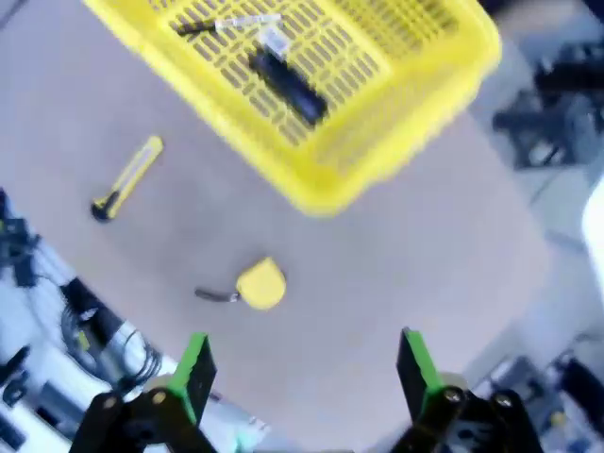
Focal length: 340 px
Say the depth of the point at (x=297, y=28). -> About 0.391 m
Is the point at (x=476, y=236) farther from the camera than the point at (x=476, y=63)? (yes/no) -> Yes
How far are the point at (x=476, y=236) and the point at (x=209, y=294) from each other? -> About 0.410 m
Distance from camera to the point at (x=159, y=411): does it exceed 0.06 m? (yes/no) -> Yes
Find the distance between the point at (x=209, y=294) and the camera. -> About 0.455 m
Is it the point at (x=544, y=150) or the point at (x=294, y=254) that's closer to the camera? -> The point at (x=294, y=254)
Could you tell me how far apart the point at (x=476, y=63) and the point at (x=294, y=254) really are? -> About 0.325 m
